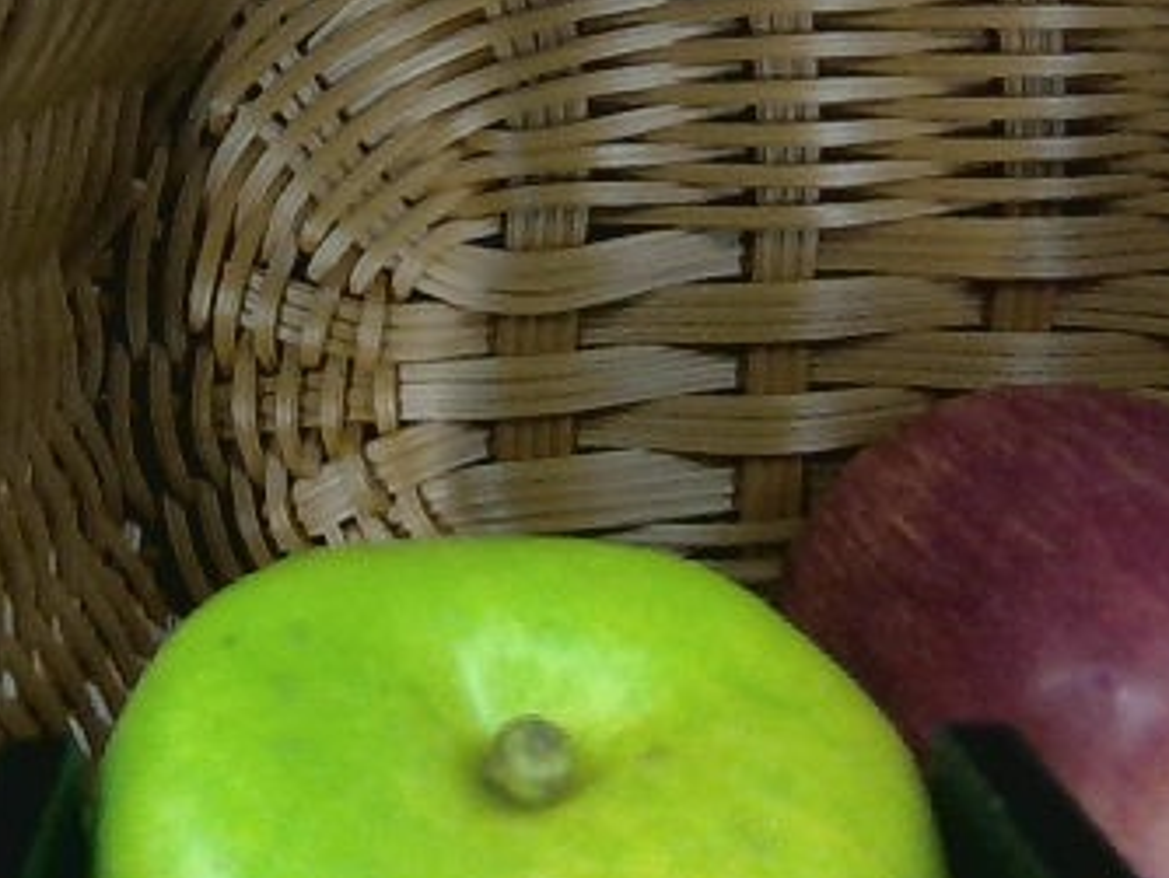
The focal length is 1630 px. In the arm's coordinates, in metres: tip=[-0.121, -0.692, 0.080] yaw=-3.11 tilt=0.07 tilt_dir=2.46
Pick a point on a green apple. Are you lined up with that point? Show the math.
Green apple: pixel (523, 788)
Going straight down, the gripper lands at: (439, 541)
Error right in the image ~ -0.001 m
Error up in the image ~ 0.014 m (measured in the arm's xy plane; from this camera angle, the point appears below the landing spot)
Image right, in the arm's axes = (cos(yaw), sin(yaw)) = (cos(-3.11), sin(-3.11)) = (-1.000, -0.032)
Image up, in the arm's axes = (-sin(yaw), cos(yaw)) = (0.032, -1.000)
Move = error right * image right + error up * image up = -0.001 * (-1.000, -0.032) + 0.014 * (0.032, -1.000) = (0.001, -0.014) m
Goal = tip + move = (-0.121, -0.692) + (0.001, -0.014) = (-0.120, -0.706) m
Length of the move = sqrt(0.001**2 + (-0.014)**2) = 0.014 m
Lined up (within 0.02 m)? 0.014 < 0.02, so yes
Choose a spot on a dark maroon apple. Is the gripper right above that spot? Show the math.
Dark maroon apple: pixel (1076, 568)
Going straight down, the gripper lands at: (439, 541)
Error right in the image ~ 0.066 m
Error up in the image ~ 0.013 m
Image right, in the arm's axes = (cos(yaw), sin(yaw)) = (cos(-3.11), sin(-3.11)) = (-1.000, -0.032)
Image up, in the arm's axes = (-sin(yaw), cos(yaw)) = (0.032, -1.000)
Move = error right * image right + error up * image up = 0.066 * (-1.000, -0.032) + 0.013 * (0.032, -1.000) = (-0.066, -0.015) m
Goal = tip + move = (-0.121, -0.692) + (-0.066, -0.015) = (-0.187, -0.707) m
Length of the move = sqrt((-0.066)**2 + (-0.015)**2) = 0.068 m
Lined up (within 0.02 m)? 0.068 >= 0.02, so no
